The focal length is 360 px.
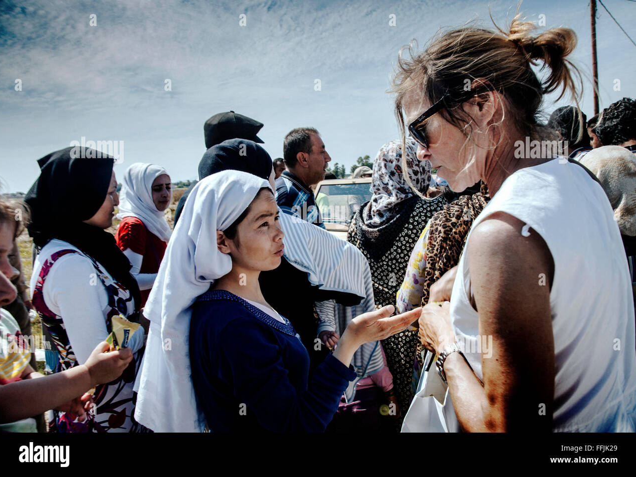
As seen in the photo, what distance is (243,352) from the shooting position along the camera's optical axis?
1.15m

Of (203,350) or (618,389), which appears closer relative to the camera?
(618,389)

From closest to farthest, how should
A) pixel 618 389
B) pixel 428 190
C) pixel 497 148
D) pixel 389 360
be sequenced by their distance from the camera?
pixel 618 389
pixel 497 148
pixel 389 360
pixel 428 190

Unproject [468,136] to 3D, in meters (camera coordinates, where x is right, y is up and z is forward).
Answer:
(0.51, 0.35, 1.22)

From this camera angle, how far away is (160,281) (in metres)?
1.37

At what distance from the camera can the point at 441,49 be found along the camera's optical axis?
1.23 meters

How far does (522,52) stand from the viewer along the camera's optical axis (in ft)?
3.96

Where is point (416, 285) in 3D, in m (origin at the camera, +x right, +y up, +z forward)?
(0.48, -0.23, 1.75)

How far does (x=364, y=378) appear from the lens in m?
2.42

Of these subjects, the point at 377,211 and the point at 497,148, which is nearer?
the point at 497,148

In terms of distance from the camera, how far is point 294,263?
6.04ft

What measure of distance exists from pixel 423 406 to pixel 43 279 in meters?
1.79

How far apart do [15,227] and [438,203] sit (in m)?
2.47

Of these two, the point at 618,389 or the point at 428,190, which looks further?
the point at 428,190

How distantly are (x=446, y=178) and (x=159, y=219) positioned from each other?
2.74 metres

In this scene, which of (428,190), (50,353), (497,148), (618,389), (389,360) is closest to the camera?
(618,389)

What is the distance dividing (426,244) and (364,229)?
0.91 metres

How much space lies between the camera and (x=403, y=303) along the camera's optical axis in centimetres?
182

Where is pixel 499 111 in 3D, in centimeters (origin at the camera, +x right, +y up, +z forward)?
(60, 42, 117)

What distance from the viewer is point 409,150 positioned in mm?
2422

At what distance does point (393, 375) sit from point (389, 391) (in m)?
0.11

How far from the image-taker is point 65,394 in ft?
4.36

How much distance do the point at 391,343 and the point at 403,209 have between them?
0.91 meters
